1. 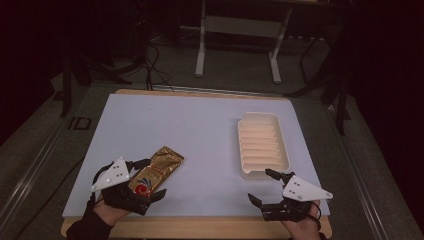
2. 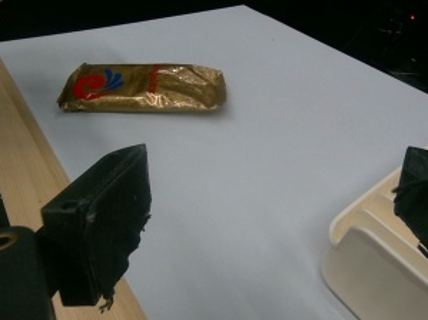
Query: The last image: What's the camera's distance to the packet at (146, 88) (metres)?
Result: about 0.376 m
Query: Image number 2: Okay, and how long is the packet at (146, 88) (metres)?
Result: about 0.197 m
